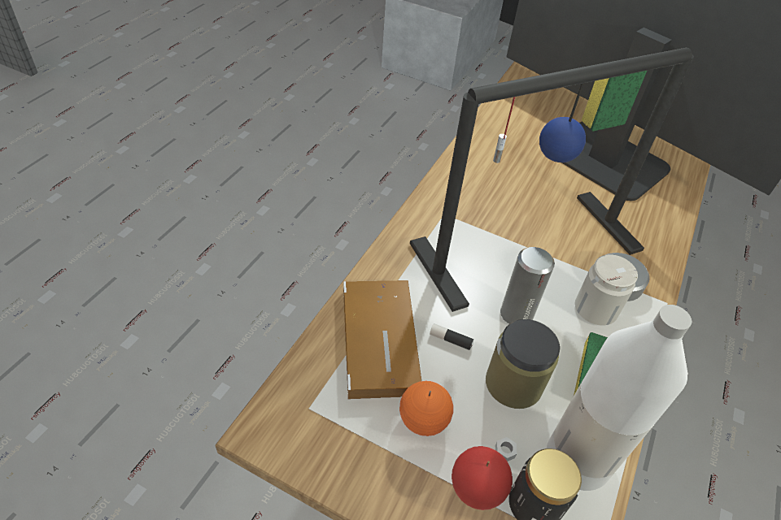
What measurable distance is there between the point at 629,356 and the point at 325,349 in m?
0.445

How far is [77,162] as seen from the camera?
246.8 cm

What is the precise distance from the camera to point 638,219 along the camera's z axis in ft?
3.748

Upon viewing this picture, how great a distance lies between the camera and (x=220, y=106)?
2806mm

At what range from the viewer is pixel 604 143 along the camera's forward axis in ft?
3.972

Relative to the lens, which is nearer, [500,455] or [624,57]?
[500,455]

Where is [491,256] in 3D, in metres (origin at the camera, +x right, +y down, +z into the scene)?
(0.175, -0.006, 1.049)

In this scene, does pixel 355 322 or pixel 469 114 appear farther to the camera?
pixel 355 322

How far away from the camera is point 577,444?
0.721 meters

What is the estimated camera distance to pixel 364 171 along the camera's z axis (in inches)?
100.58

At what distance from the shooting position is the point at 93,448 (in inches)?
65.74

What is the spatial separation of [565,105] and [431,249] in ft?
1.955

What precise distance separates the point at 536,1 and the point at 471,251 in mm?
538

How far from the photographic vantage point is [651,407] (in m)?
0.619

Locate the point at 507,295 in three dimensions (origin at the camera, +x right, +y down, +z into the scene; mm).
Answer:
(178, 54, 922)

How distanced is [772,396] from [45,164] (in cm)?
278.7

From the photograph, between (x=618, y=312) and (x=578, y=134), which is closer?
(x=578, y=134)
